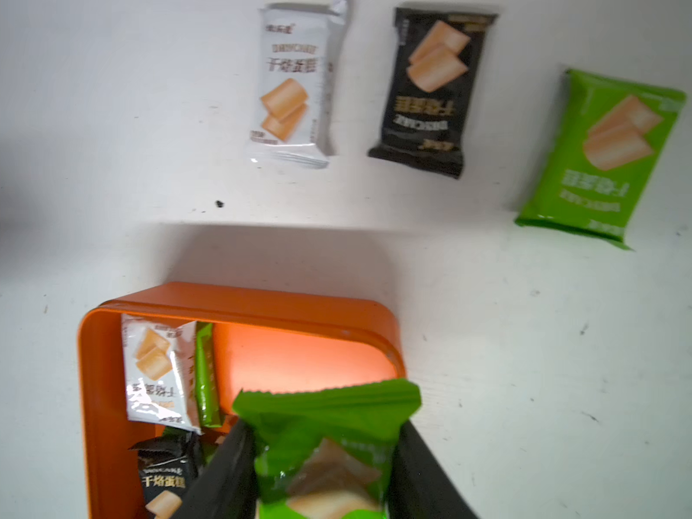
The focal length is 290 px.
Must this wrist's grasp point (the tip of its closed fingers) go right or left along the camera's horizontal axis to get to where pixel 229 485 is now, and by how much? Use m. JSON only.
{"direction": "left", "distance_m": 0.018}

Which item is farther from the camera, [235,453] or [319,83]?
[319,83]

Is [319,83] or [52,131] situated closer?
[319,83]

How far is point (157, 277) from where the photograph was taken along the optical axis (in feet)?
0.677

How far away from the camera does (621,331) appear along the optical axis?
17.7 cm

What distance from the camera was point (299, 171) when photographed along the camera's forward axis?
0.614ft

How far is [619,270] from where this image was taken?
6.87 inches

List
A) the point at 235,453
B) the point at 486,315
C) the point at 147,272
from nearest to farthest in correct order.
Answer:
1. the point at 235,453
2. the point at 486,315
3. the point at 147,272

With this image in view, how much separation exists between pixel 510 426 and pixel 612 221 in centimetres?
12.1

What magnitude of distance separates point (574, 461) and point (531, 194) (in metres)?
0.151

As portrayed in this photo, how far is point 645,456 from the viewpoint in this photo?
184mm

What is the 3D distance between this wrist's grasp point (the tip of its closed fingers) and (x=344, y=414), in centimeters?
2.5

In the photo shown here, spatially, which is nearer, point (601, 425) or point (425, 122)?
point (425, 122)

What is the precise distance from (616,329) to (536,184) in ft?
0.288

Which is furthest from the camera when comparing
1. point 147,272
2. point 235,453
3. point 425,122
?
point 147,272

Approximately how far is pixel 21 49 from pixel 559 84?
0.369 m

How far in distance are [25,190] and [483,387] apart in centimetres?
36.5

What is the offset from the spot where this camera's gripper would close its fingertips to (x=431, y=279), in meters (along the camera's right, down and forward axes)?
(0.060, -0.038, 0.090)

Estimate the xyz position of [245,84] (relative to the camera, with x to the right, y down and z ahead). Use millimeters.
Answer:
(-67, -107, 184)

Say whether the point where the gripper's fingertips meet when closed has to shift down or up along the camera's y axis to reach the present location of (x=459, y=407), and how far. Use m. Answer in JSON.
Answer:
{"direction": "down", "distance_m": 0.037}

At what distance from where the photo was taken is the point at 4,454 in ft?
0.799

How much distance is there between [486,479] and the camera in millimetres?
195

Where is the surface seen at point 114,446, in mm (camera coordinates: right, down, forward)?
(-156, 117, 182)

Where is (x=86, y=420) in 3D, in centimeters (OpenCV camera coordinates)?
(-15.9, 9.2, 16.4)

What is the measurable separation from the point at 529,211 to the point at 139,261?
0.259m

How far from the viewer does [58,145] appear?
203 millimetres

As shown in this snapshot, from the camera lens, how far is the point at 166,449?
7.32 inches
